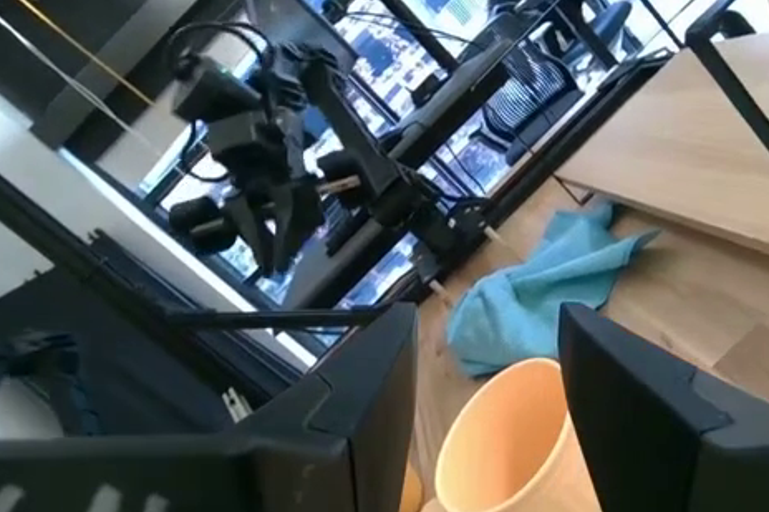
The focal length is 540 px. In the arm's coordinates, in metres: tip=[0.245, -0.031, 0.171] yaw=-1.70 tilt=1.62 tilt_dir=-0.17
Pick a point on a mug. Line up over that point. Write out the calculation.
Mug: at (509, 431)
Where the gripper would land: below the picture
Gap right in the picture ≈ -0.077 m
Gap up in the picture ≈ 0.147 m
Picture right, in the arm's axes = (cos(yaw), sin(yaw)) = (cos(-1.70), sin(-1.70)) = (-0.129, -0.992)
Picture up, in the arm's axes = (-sin(yaw), cos(yaw)) = (0.992, -0.129)
Move = gap right × picture right + gap up × picture up = -0.077 × (-0.129, -0.992) + 0.147 × (0.992, -0.129) = (0.156, 0.057) m
New position = tip + move = (0.245, -0.031) + (0.156, 0.057) = (0.401, 0.026) m
Distance to move = √(0.156² + 0.057²) = 0.166 m
Already lined up (within 0.02 m)? 0.166 ≥ 0.02, so no
